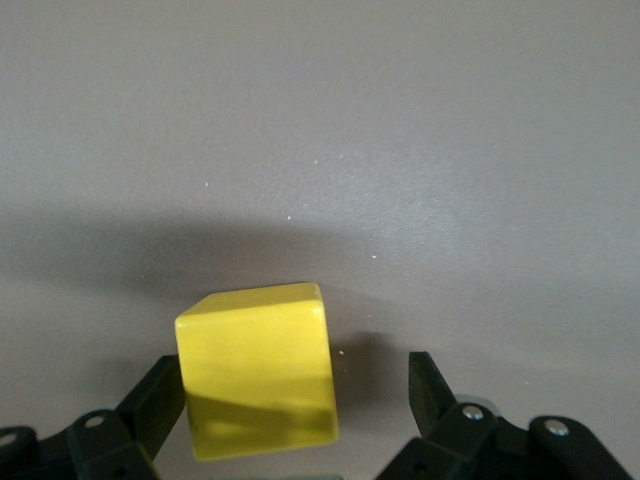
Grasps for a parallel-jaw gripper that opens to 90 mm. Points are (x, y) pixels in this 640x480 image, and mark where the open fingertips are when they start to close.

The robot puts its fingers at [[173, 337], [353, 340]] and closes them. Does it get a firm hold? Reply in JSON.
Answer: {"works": true}

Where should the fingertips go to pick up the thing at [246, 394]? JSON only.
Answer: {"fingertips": [[174, 378], [356, 319]]}

